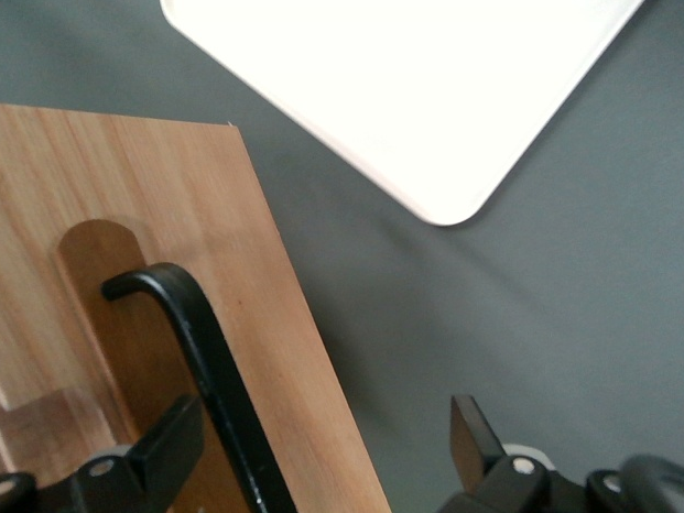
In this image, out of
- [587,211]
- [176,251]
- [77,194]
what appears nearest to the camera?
[77,194]

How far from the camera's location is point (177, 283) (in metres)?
0.141

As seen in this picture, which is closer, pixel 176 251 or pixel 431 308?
pixel 176 251

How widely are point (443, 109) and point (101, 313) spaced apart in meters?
0.280

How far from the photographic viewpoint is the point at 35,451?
0.123 metres

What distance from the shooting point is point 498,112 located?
31.3cm

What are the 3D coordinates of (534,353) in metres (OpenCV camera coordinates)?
(0.159, 0.080, 0.346)

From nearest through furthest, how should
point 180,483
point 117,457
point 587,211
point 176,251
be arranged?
point 117,457 → point 180,483 → point 176,251 → point 587,211

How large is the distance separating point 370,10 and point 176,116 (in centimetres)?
24.2

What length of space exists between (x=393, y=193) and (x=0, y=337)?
28.9cm

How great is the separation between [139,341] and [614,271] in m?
0.312

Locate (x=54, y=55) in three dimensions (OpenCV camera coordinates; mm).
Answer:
(-358, -251, 530)

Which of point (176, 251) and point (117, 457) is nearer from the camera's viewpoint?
point (117, 457)

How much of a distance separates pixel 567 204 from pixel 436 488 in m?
0.302

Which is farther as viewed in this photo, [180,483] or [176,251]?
[176,251]

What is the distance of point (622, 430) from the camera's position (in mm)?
328

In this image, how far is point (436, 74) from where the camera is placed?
327mm

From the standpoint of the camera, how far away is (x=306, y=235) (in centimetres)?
41.9

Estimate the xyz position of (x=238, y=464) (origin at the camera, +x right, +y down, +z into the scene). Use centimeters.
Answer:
(-3.2, 6.5, 13.2)

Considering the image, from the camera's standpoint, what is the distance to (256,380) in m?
0.199

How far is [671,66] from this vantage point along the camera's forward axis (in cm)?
26.4

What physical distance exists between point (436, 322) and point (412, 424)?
115 mm

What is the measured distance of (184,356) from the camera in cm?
13.6
